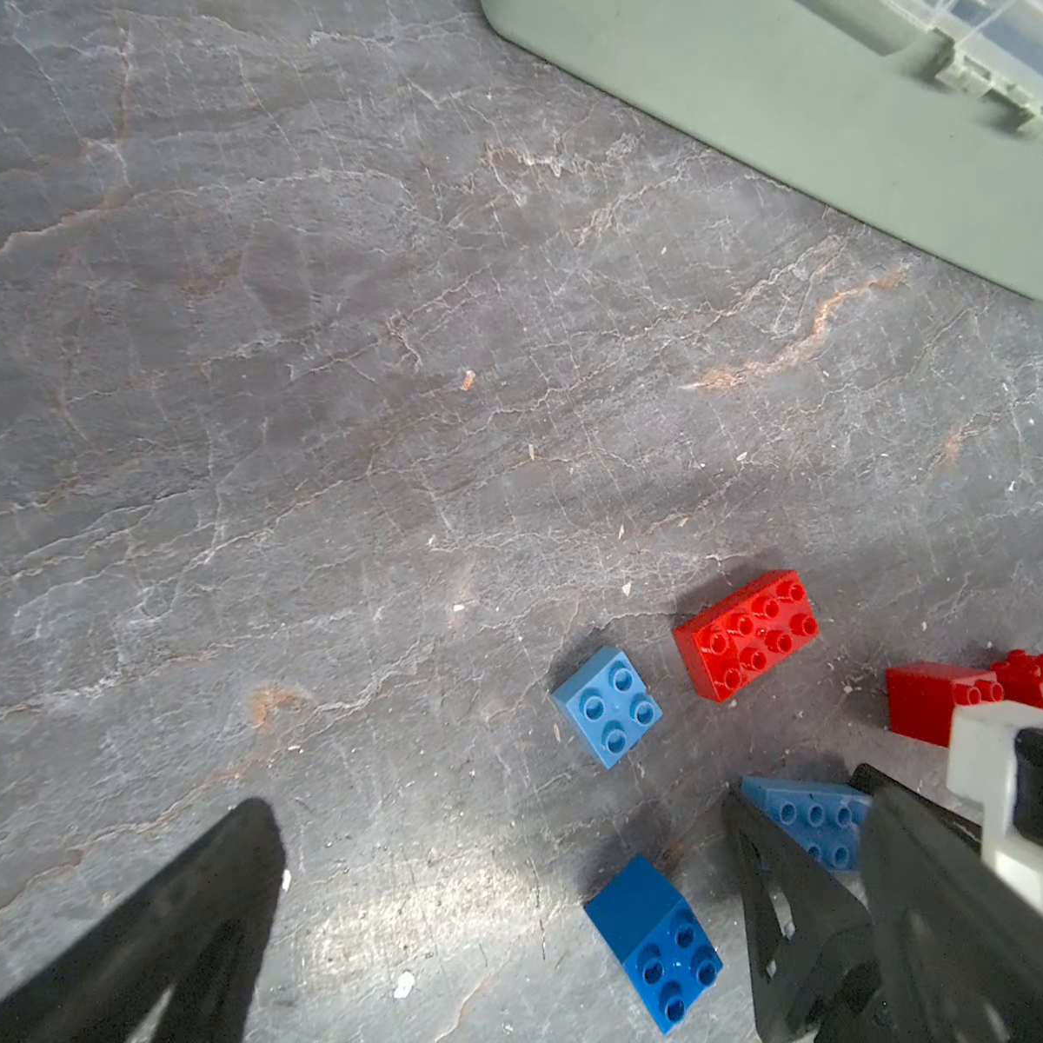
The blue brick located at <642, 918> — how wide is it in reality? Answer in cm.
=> Roughly 3.2 centimetres
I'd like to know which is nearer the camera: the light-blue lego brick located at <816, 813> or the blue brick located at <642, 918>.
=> The blue brick
